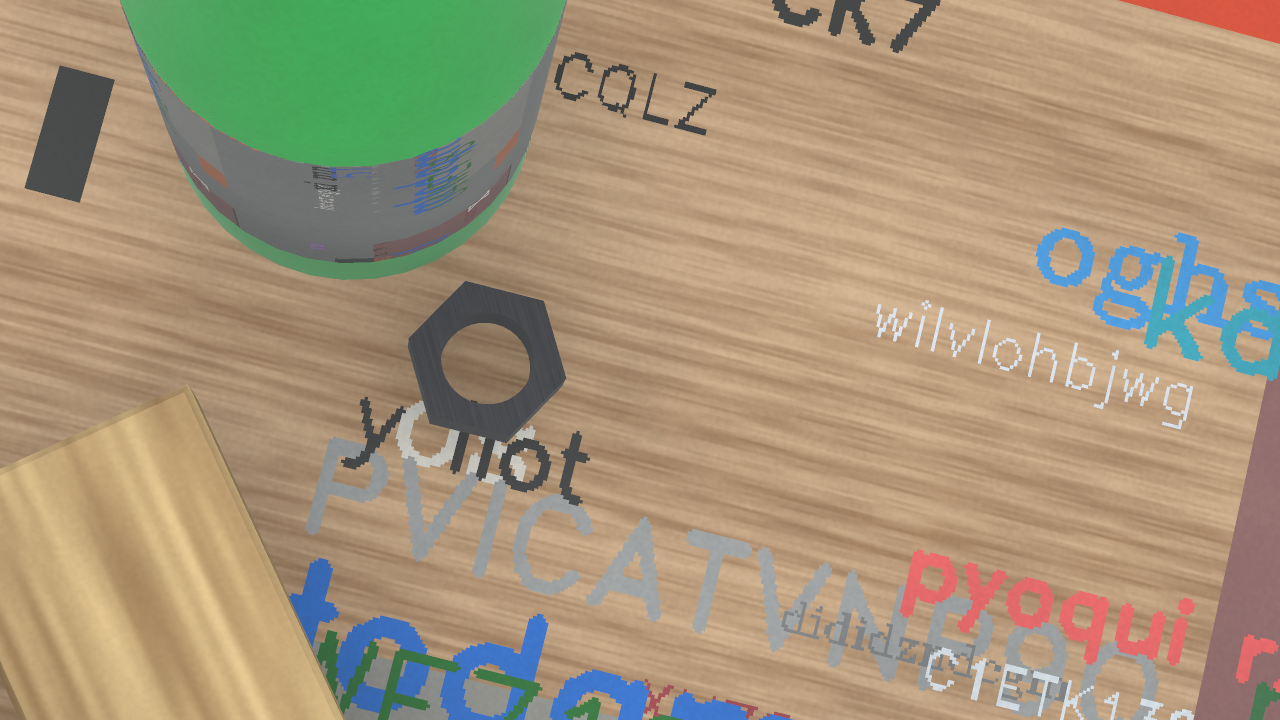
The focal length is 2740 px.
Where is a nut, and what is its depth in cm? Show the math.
Location: (506, 315)
Endpoints: (428, 419), (544, 303)
Size in pixels = sqrt((544 - 428)^2 + (419 - 303)^2) = 164 px
Actual size ≈ 2.2 cm
Distance = focal length * actual size / size in pixels = 2740 * 2.2 / 164 = 36.8 cm
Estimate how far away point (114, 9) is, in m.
0.386
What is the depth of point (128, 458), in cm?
35.6
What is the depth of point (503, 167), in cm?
35.2
